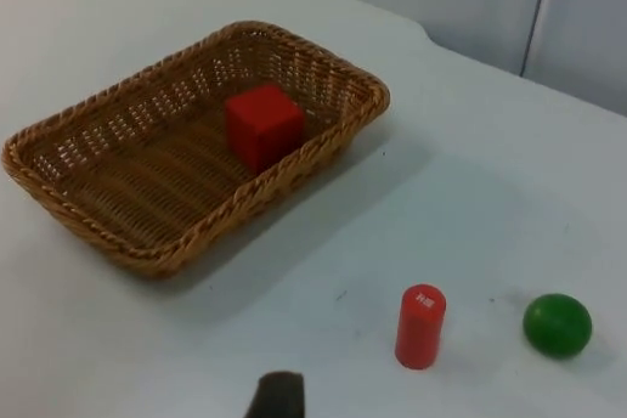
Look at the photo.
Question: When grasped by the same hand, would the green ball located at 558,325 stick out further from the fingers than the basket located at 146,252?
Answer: no

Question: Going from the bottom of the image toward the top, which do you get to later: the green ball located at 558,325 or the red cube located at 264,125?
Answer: the red cube

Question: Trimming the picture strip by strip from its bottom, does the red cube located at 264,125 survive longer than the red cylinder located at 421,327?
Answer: yes

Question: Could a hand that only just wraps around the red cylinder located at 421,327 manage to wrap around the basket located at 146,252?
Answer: no

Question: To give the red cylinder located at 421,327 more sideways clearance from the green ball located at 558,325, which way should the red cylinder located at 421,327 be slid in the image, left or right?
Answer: left

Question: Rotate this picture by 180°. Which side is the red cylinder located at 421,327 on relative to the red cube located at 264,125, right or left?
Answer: left

